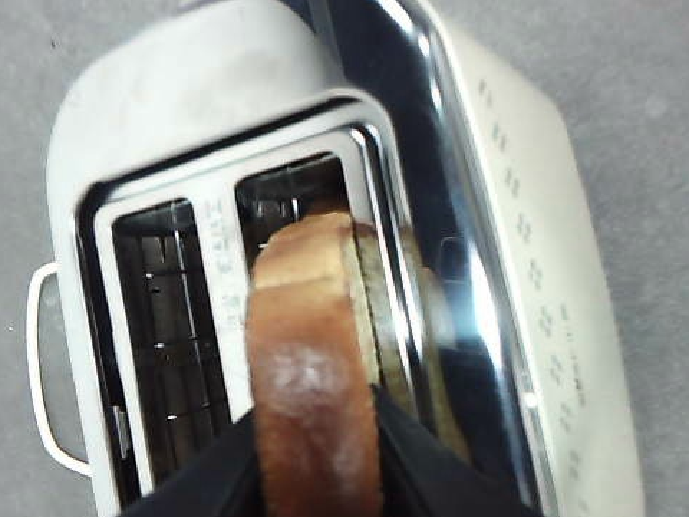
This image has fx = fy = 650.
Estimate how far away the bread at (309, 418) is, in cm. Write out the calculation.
Actual size ≈ 1.7 cm
Opposite edges: (256, 424), (373, 413)
Size in pixels = √((373 - 256)² + (424 - 413)²) = 118 px
Depth = focal length · actual size / size in pixels = 650 · 1.7 / 118 = 9.4 cm
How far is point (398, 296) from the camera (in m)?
0.162
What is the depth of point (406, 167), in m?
0.161
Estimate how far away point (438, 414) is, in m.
0.158
